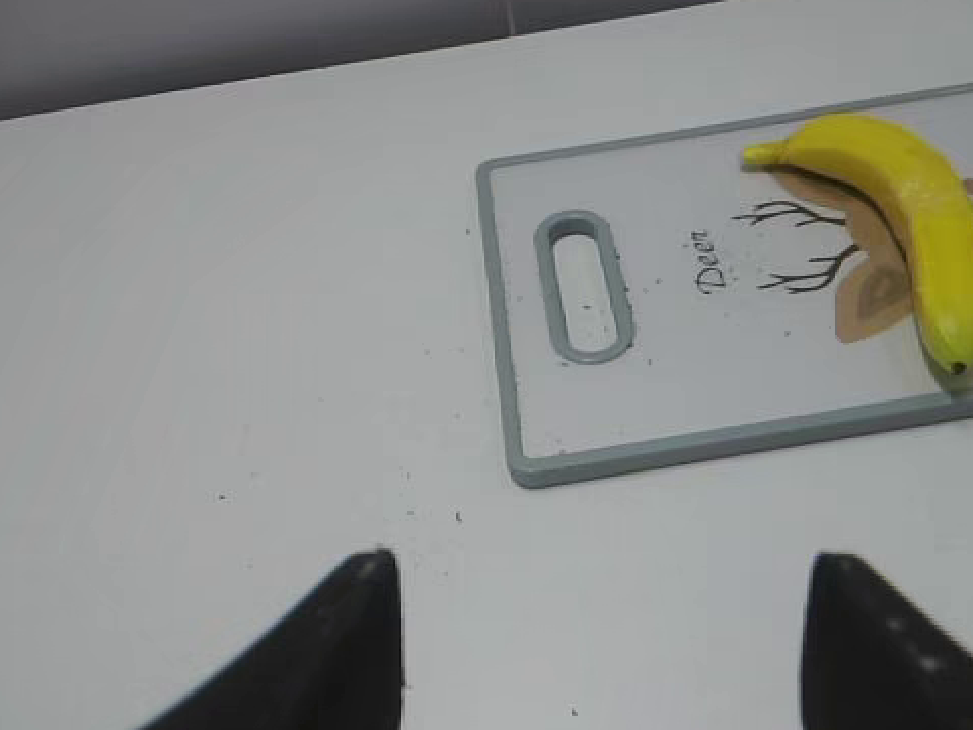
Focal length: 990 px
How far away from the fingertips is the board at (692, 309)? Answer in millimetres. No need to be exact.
371 mm.

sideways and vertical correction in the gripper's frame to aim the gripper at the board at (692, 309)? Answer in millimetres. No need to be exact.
Right: 48 mm, then down: 73 mm.

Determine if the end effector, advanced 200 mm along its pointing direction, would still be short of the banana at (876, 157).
Yes.

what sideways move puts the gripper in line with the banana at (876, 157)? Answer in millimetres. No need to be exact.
Right: 142 mm.

